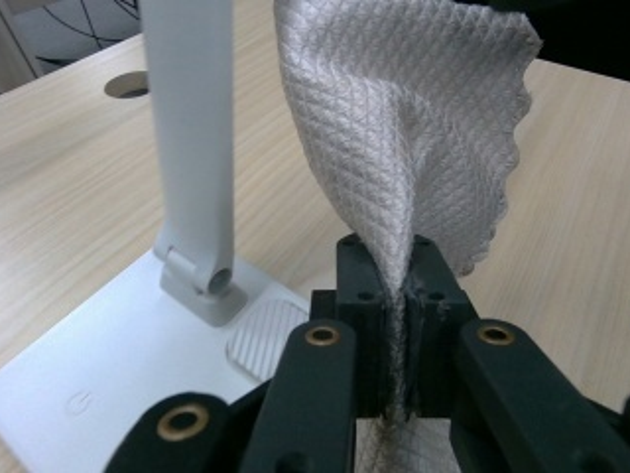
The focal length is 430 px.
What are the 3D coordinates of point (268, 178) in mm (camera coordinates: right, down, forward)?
(-32, -41, 304)

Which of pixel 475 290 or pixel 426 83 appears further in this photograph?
pixel 475 290

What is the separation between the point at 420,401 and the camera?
3.16 inches

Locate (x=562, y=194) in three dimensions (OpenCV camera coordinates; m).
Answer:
(0.169, -0.029, 0.278)

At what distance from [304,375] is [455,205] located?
0.080 meters

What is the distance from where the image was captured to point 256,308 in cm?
20.6

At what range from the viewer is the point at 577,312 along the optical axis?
218mm

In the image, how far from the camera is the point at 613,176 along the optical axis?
28.7cm

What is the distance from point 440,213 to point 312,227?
153 millimetres

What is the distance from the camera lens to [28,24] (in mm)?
1992

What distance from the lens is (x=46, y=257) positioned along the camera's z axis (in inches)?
10.42

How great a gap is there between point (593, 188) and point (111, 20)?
2250 millimetres

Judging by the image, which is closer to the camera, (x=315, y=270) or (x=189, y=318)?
(x=189, y=318)

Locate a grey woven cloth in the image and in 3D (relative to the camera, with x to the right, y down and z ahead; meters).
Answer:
(404, 127), at (0.021, -0.026, 0.099)

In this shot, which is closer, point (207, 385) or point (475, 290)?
point (207, 385)

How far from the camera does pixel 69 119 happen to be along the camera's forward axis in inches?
14.47

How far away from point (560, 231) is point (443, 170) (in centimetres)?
18.9

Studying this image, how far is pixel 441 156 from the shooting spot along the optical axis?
0.108m
